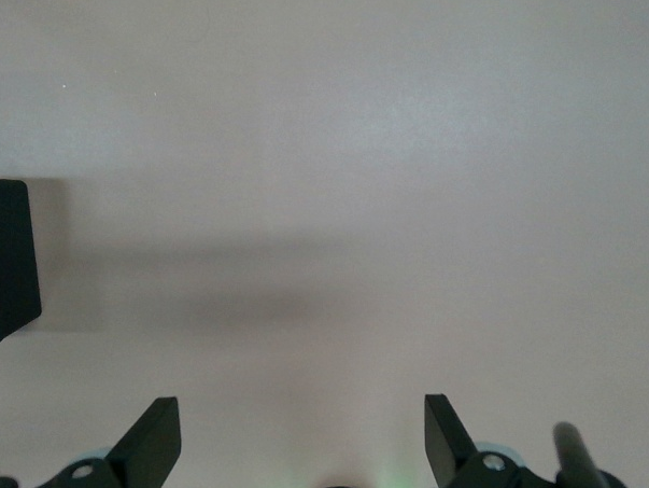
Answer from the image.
Q1. Camera-wise, the spot at pixel <136, 464> or the spot at pixel <441, 95>, which is closer?
A1. The spot at pixel <136, 464>

Q2. Camera-wise, the spot at pixel <515, 154> or the spot at pixel <280, 412>, which is closer?
A2. The spot at pixel <515, 154>

Q3. What depth would a depth sensor at the camera report for the spot at pixel <451, 390>? Answer in cm.
A3. About 67.7 cm

